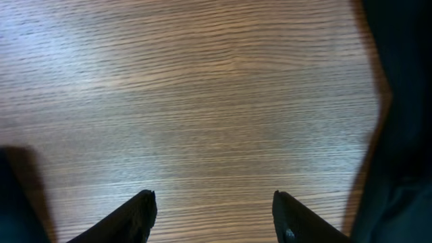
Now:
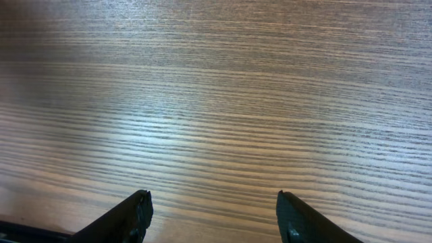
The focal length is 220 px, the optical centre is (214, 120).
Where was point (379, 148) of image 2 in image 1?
[256, 217]
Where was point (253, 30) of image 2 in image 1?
[135, 152]
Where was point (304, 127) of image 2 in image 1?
[197, 212]
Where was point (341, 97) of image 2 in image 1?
[214, 187]
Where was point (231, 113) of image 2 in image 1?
hidden
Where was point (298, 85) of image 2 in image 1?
[181, 183]
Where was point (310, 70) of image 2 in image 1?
[185, 172]
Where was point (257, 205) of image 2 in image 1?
out of view
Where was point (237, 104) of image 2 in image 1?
hidden
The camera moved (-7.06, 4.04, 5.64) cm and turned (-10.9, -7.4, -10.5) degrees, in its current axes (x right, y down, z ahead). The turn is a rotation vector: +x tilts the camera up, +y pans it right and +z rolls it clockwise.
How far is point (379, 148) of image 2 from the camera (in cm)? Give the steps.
Match in image 1: (256, 217)
Lens distortion: small
With the camera's turn undone = (256, 217) rotated by (10.9, 7.4, 10.5) degrees = (268, 181)
Shift in x = 268 − 379 = -111 px
Pixels from centre = 268 − 214 = 54 px
Depth = (focal length × move right − pixels from centre × move ahead) ÷ shift = (220 × (-7.06) − 54 × 5.64) ÷ (-111) = (-1553.2 − 304.56) ÷ (-111) = -1857.76 ÷ (-111) = 16.7 cm
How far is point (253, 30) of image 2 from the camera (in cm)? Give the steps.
Match in image 1: (135, 152)
Lens distortion: small
With the camera's turn undone = (135, 152) rotated by (10.9, 7.4, 10.5) degrees = (165, 98)
Shift in x = 165 − 253 = -88 px
Pixels from centre = 165 − 214 = -49 px
Depth = (focal length × move right − pixels from centre × move ahead) ÷ shift = (220 × (-7.06) − (-49) × 5.64) ÷ (-88) = (-1553.2 − (-276.36)) ÷ (-88) = -1276.84 ÷ (-88) = 14.5 cm
